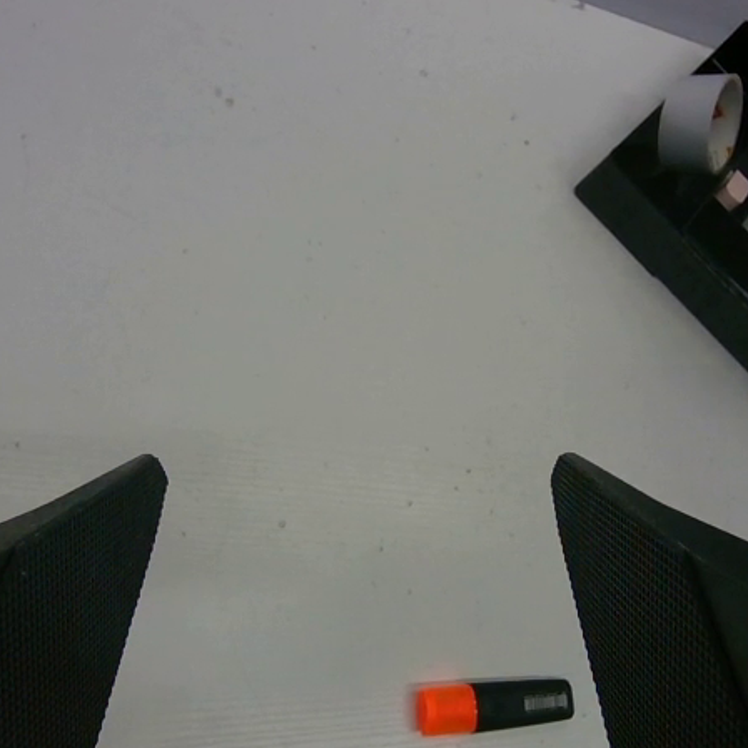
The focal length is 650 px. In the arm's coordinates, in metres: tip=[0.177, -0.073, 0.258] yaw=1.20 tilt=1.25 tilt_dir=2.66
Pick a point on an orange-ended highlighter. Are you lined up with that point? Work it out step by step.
Orange-ended highlighter: at (459, 708)
Spot straight below the gripper: (222, 599)
Offset right in the image: about 0.139 m
Offset up in the image: about -0.059 m
Image right, in the arm's axes = (cos(yaw), sin(yaw)) = (cos(1.20), sin(1.20)) = (0.362, 0.932)
Image up, in the arm's axes = (-sin(yaw), cos(yaw)) = (-0.932, 0.362)
Move = offset right * image right + offset up * image up = 0.139 * (0.362, 0.932) + (-0.059) * (-0.932, 0.362) = (0.105, 0.108) m
New position = tip + move = (0.177, -0.073) + (0.105, 0.108) = (0.282, 0.035) m
Distance to move = sqrt(0.105^2 + 0.108^2) = 0.151 m
Lined up (within 0.02 m)? 0.151 >= 0.02, so no
